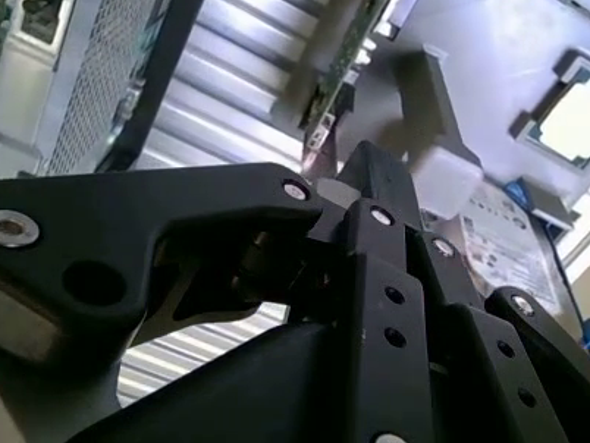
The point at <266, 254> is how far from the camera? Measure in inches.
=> I'd say 4.5 inches.
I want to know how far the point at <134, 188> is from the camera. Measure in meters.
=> I'd estimate 0.092 meters.
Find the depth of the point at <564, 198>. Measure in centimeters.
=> It's 38.8 centimeters away.
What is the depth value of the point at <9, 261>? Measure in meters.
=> 0.069 meters from the camera.
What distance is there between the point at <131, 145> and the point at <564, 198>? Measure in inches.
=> 11.6 inches
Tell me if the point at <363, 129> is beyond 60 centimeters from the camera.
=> no
